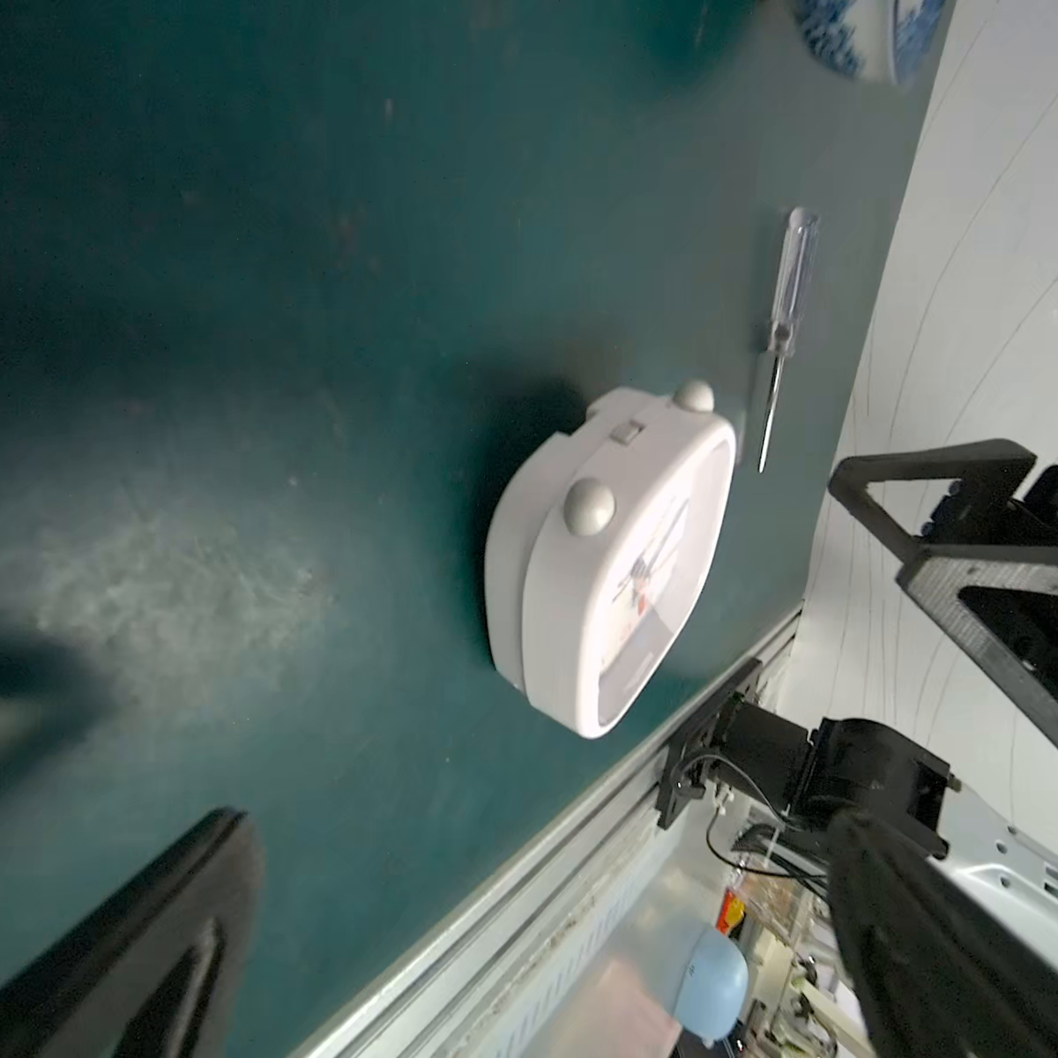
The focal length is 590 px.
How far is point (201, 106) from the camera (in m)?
0.09
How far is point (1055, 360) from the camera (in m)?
0.57
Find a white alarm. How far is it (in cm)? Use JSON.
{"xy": [607, 519], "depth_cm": 14.7}
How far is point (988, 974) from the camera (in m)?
0.07
